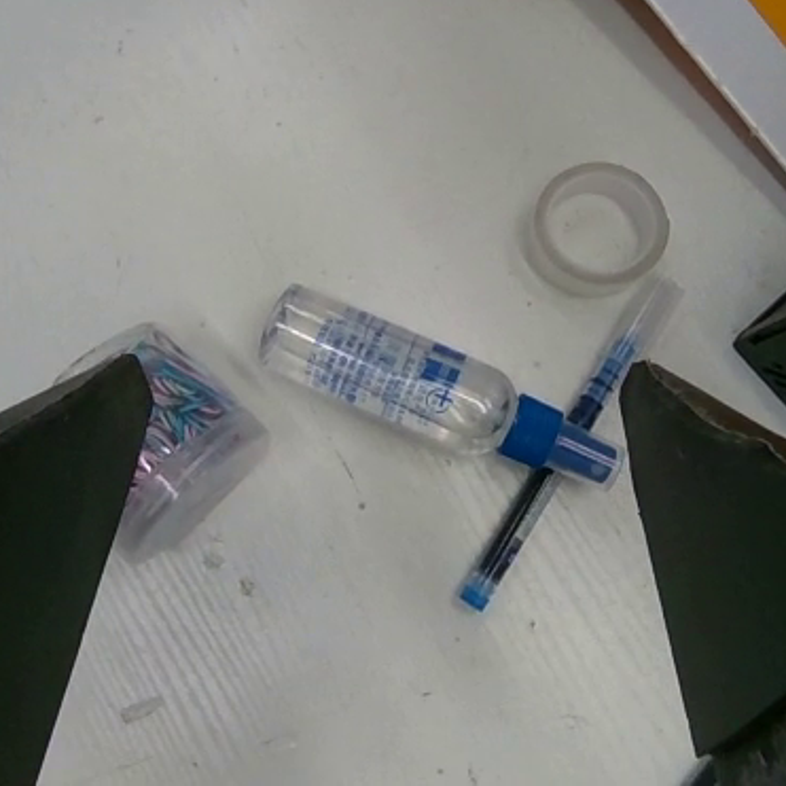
[request] Scanning the photo from top to bottom, which of the tape roll or the blue cap at (560, 441) would you reach last?
[reply] the blue cap
[request] If the two vertical halves of the frame changed places, would the tape roll be found to the right of the centre line?
[reply] no
[request] With x increasing rightward, is the step dx from the tape roll to the image centre positive?
[reply] no
[request] To line up the gripper with the blue cap at (560, 441), which way, right or left, should the blue cap at (560, 441) be moved in the camera's view?
[reply] left
